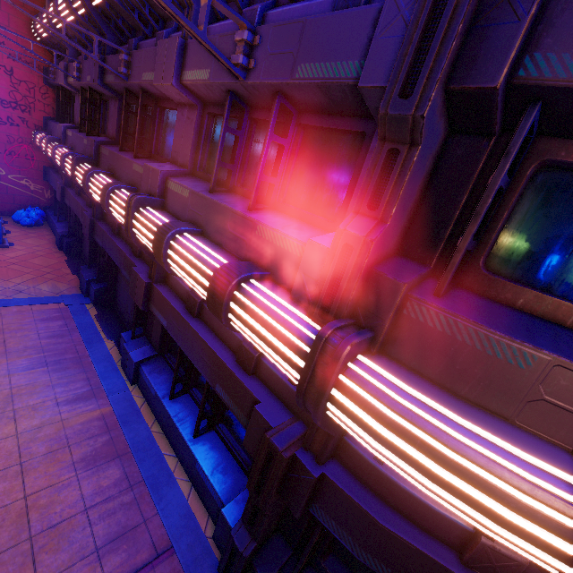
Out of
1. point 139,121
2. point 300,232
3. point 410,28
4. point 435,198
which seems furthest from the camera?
point 139,121

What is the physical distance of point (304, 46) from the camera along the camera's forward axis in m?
3.28

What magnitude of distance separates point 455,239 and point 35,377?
9.13 m

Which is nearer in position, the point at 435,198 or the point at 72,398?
the point at 435,198

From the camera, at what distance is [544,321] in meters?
2.49

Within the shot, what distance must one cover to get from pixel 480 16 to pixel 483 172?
44.5 inches

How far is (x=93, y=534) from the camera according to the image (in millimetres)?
4582

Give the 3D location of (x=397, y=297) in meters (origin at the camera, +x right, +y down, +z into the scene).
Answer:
(0.98, 0.10, 2.53)

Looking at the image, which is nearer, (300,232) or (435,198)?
(435,198)

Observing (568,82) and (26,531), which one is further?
(26,531)

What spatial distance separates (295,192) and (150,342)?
19.6 ft

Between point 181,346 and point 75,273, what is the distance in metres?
9.28

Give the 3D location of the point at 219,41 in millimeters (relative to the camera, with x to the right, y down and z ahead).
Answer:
(-1019, -3743, 4379)

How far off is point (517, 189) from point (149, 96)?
793cm

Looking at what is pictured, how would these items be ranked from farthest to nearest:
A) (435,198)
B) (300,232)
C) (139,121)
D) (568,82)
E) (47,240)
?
(47,240), (139,121), (300,232), (435,198), (568,82)

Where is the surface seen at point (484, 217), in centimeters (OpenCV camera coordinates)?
(179, -63, 258)

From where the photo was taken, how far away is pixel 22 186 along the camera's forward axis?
1546 centimetres

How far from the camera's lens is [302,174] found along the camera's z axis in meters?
4.30

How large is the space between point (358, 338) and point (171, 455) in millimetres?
5713

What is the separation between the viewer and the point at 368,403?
235cm

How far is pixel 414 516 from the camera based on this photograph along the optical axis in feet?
10.1

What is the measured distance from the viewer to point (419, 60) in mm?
2211

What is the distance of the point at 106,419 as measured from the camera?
645 centimetres
